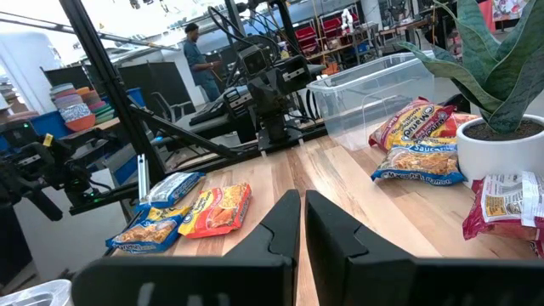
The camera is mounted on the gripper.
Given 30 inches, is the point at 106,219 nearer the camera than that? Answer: No
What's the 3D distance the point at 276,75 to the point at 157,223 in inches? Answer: 14.5 inches
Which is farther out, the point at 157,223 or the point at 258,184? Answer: The point at 258,184
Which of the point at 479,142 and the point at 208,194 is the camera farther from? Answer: The point at 208,194
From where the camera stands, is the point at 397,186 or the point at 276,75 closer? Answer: The point at 397,186
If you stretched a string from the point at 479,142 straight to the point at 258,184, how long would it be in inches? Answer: 16.0 inches
